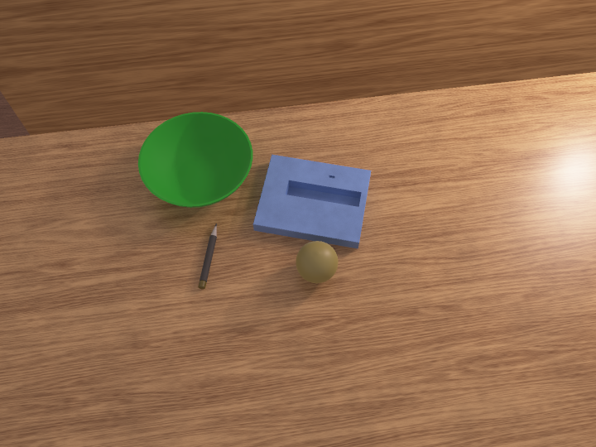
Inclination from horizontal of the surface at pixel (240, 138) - 63°
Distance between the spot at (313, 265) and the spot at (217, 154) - 257mm
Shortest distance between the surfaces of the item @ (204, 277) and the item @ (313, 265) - 120mm
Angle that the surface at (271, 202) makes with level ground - 0°
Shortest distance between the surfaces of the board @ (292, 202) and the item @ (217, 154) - 30mm
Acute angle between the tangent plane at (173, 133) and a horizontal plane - 57°
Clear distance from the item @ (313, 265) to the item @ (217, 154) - 123mm
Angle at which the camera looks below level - 62°
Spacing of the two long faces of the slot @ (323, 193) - 25mm
